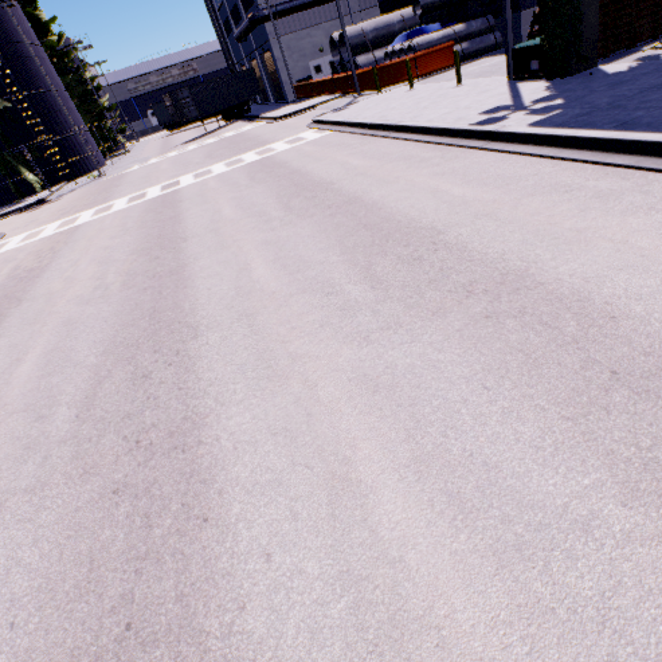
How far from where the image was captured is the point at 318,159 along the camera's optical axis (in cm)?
1374

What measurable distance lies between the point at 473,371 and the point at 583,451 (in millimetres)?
1107

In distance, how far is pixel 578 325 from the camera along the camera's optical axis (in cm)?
373

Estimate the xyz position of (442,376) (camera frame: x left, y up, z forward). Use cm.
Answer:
(-98, -40, 371)

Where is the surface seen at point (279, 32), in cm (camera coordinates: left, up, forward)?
(446, 2646, 3863)

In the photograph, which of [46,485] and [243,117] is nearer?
[46,485]

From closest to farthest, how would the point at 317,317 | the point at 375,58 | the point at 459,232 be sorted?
the point at 317,317 < the point at 459,232 < the point at 375,58

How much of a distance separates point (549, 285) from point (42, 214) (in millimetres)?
25485

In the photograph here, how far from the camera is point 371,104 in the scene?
19.9 metres

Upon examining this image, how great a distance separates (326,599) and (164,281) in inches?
269

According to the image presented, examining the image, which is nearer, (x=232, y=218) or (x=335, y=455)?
(x=335, y=455)

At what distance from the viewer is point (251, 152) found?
1965 centimetres

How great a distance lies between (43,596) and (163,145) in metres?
45.5

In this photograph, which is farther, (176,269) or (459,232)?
(176,269)

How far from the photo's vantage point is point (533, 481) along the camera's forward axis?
8.74 feet

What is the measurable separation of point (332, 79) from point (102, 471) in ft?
107

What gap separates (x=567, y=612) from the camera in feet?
6.73

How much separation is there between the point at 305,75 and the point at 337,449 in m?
44.9

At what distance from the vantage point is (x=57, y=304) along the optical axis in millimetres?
8812

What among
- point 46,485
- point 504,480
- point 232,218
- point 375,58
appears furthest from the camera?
point 375,58

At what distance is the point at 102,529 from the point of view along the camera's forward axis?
11.3 ft

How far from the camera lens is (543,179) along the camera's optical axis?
6832mm

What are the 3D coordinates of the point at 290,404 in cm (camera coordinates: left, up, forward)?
(37, -69, 401)
